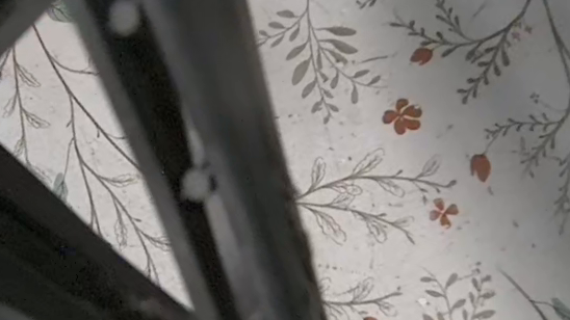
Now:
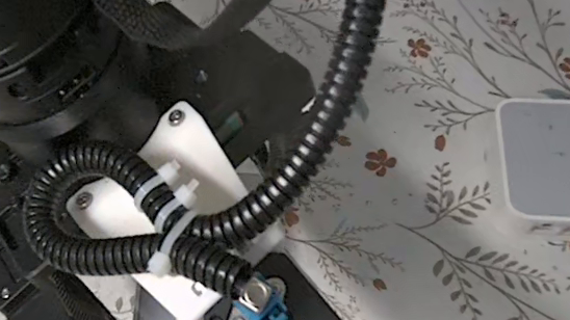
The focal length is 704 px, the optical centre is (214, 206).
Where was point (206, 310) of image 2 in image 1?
out of view
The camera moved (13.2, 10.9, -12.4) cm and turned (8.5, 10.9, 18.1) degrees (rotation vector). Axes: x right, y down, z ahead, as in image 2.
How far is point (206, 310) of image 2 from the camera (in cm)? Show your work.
Match in image 1: out of view, so can't triangulate
Estimated depth ~ 21.3 cm
